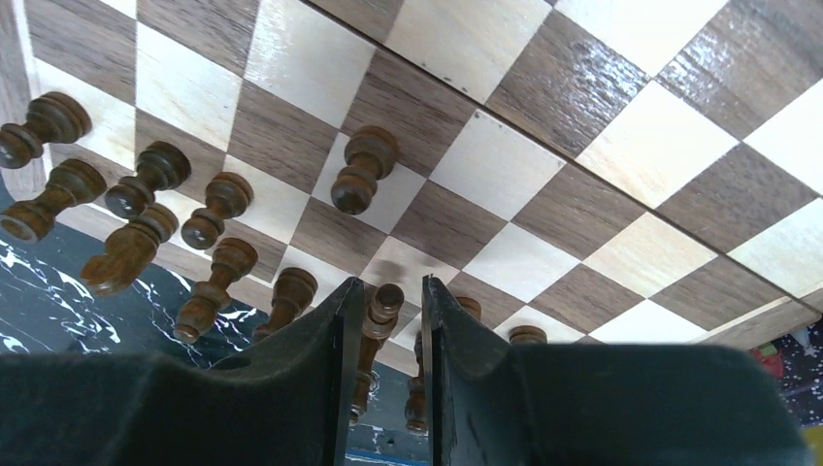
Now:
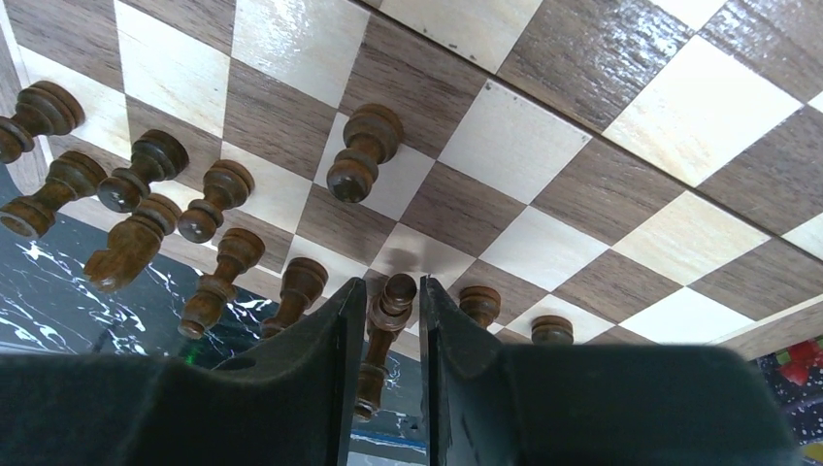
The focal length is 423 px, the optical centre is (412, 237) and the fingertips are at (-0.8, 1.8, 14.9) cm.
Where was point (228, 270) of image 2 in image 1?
[222, 277]
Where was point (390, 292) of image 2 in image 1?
[379, 300]
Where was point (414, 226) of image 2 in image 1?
[404, 239]
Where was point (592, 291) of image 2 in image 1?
[565, 303]
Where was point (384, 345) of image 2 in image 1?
[371, 352]
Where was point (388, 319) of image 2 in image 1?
[375, 327]
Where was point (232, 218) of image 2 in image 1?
[228, 228]
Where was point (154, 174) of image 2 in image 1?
[159, 183]
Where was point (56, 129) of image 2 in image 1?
[65, 137]
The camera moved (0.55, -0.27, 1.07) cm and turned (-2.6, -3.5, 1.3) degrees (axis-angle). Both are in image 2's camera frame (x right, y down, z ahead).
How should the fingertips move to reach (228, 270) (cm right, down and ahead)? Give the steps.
Same point in image 1: (222, 277)
Lens distortion: small
With the camera's turn undone = (222, 277) rotated by (2.6, 3.5, -1.3) degrees = (254, 261)
Shift in x = 254 − 228 = 26 px
Pixels from centre = 254 − 412 = -158 px
Depth = (focal length × move right − pixels from centre × move ahead) / shift = (423 × 0.55 − (-158) × 1.07) / 26 = (232.65 − (-169.06)) / 26 = 401.71 / 26 = 15.5 cm
Right of the camera = (x − centre x) × depth / focal length = (228 − 412) × 15.5 / 423 = -6.7 cm
Down from the camera = (y − centre y) × depth / focal length = (270 − 237) × 15.5 / 423 = 1.2 cm
From the fingertips = (right, down, depth) − fingertips = (-6.7, 1.2, 15.5) − (-0.8, 1.8, 14.9) = (-5.9, -0.6, 0.6) cm
Between the fingers? no
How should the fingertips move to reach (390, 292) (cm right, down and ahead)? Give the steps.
Same point in image 1: (379, 300)
Lens distortion: small
With the camera's turn undone = (379, 300) rotated by (2.6, 3.5, -1.3) degrees = (406, 281)
Shift in x = 406 − 390 = 16 px
Pixels from centre = 406 − 412 = -6 px
Depth = (focal length × move right − pixels from centre × move ahead) / shift = (423 × 0.55 − (-6) × 1.07) / 16 = (232.65 − (-6.42)) / 16 = 239.07 / 16 = 14.9 cm
Right of the camera = (x − centre x) × depth / focal length = (390 − 412) × 14.9 / 423 = -0.8 cm
Down from the camera = (y − centre y) × depth / focal length = (292 − 237) × 14.9 / 423 = 1.9 cm
From the fingertips = (right, down, depth) − fingertips = (-0.8, 1.9, 14.9) − (-0.8, 1.8, 14.9) = (0.0, 0.1, 0.0) cm
Between the fingers? yes
